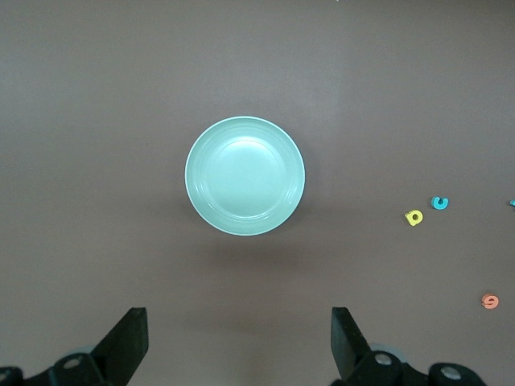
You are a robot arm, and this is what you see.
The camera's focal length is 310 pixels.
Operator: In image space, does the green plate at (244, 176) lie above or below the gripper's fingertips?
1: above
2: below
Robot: 1: above
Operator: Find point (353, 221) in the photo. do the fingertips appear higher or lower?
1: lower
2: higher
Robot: 1: lower
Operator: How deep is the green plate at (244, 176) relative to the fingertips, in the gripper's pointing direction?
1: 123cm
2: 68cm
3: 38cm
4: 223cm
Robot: 3: 38cm
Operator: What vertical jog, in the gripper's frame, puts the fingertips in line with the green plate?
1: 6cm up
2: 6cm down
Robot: 1: 6cm up
